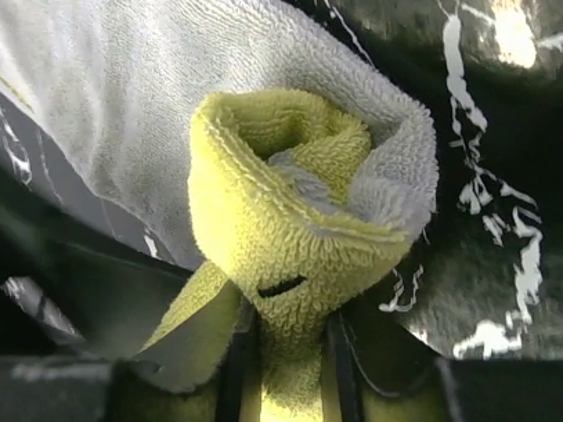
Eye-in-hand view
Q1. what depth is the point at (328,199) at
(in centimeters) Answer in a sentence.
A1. The point at (328,199) is at a depth of 11.1 cm.

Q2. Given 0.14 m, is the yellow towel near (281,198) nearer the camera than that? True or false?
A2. True

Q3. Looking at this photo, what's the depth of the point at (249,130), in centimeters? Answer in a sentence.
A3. The point at (249,130) lies at roughly 12.0 cm from the camera.

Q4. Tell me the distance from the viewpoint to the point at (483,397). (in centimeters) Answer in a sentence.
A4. The depth of the point at (483,397) is 3.3 cm.

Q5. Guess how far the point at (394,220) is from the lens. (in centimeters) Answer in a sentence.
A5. Looking through the camera, the point at (394,220) is about 10.5 cm away.

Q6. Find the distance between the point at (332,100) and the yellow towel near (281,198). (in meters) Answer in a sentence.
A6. The point at (332,100) and the yellow towel near (281,198) sit about 0.044 m from each other.

